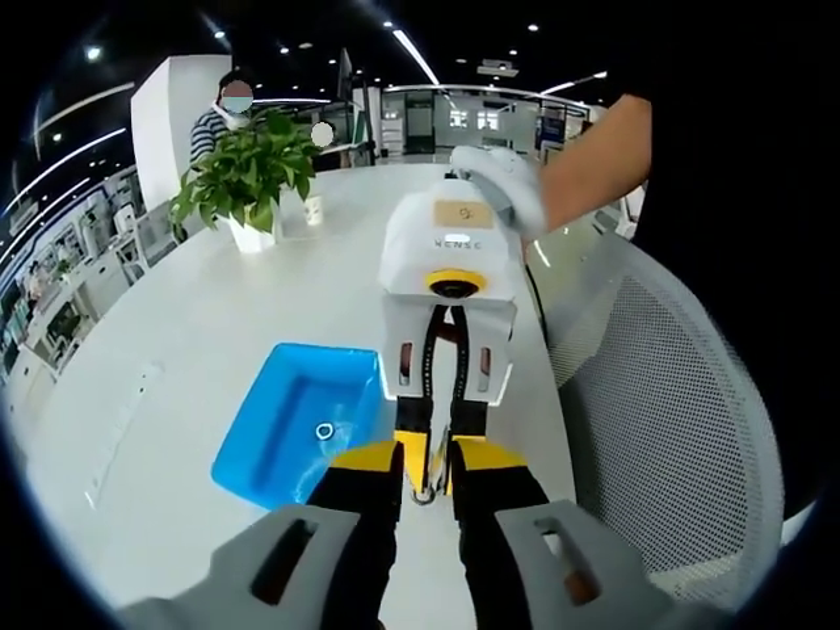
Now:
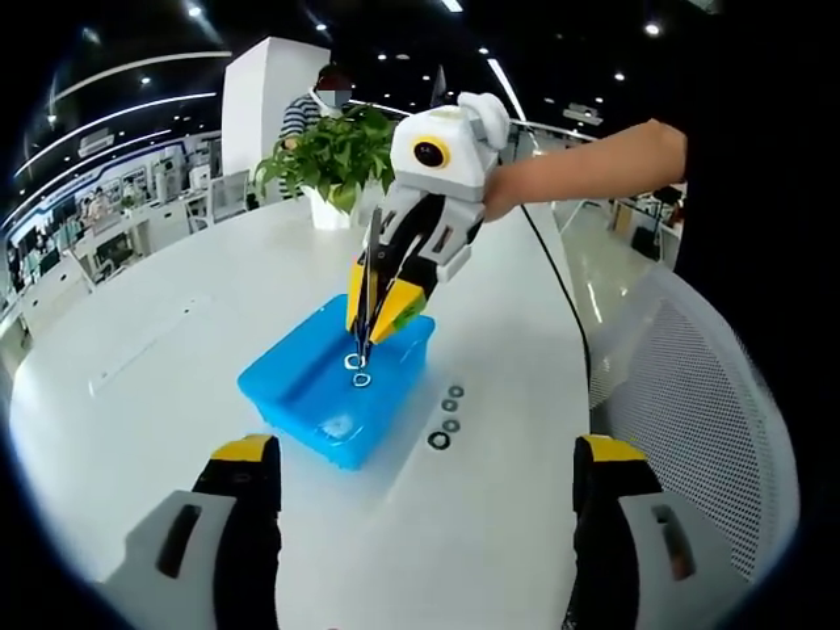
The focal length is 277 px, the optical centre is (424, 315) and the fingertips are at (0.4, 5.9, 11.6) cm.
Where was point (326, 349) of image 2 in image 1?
[280, 409]
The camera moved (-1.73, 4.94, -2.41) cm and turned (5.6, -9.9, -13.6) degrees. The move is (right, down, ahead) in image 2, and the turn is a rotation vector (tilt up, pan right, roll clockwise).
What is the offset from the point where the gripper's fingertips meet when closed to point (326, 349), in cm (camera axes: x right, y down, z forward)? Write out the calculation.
Match in image 1: (280, 409)
Lens distortion: too large to triangulate
Estimated depth ~ 29.6 cm
Right of the camera ~ -11.0 cm
Down from the camera ~ 3.8 cm
From the fingertips = (right, down, depth) - fingertips = (-11.0, 3.8, 29.6) - (0.4, 5.9, 11.6) = (-11.4, -2.1, 18.0) cm
Would the fingertips close on that exact spot? no
